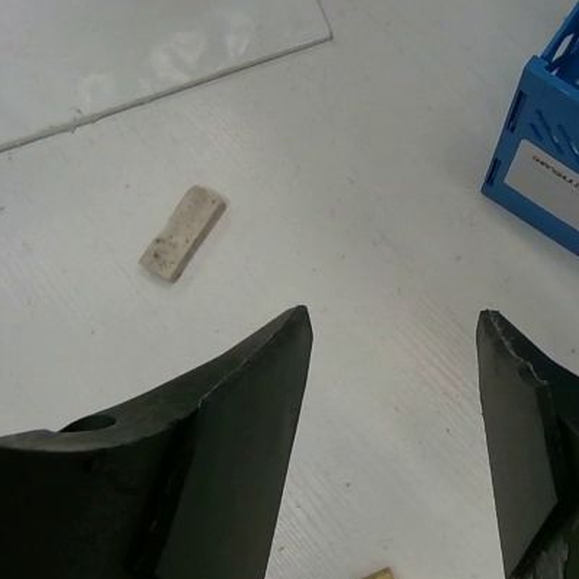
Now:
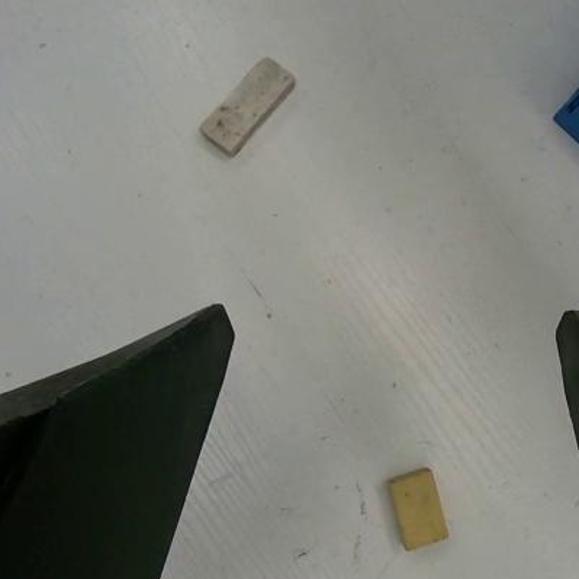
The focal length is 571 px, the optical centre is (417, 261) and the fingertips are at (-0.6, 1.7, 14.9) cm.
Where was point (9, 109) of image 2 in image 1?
out of view
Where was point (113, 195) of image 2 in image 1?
[69, 335]
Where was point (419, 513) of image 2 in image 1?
out of view
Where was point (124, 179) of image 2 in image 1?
[77, 319]
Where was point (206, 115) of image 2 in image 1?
[144, 249]
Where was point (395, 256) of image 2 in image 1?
[336, 354]
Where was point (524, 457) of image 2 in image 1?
[490, 545]
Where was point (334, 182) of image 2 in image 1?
[271, 290]
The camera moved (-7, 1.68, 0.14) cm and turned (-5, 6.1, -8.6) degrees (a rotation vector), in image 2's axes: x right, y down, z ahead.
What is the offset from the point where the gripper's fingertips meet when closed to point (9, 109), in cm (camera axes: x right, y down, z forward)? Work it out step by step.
Same point in image 1: out of view, so can't triangulate
Depth ≈ 28.4 cm
Right of the camera ≈ -20.6 cm
Down from the camera ≈ -7.7 cm
From the fingertips = (right, down, depth) - fingertips = (-20.6, -7.7, 28.4) - (-0.6, 1.7, 14.9) = (-20.0, -9.4, 13.5) cm
Between the fingers? no
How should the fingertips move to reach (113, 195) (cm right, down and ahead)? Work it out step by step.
Same point in image 1: (69, 335)
Lens distortion: small
Corrected for the turn = (69, 335) rotated by (5, -6.1, 8.6) degrees = (-23, 227)
Shift in x = -23 - 113 = -136 px
Pixels from centre = -23 - 417 = -440 px
Depth = (focal length * move right - pixels from centre * move ahead) / shift = (571 * (-7) - (-440) * 0.14) / (-136) = (-3997 - (-61.6)) / (-136) = -3935.4 / (-136) = 28.9 cm
Right of the camera ≈ -15.5 cm
Down from the camera ≈ -3.4 cm
From the fingertips = (right, down, depth) - fingertips = (-15.5, -3.4, 28.9) - (-0.6, 1.7, 14.9) = (-14.9, -5.1, 14.0) cm
Between the fingers? no
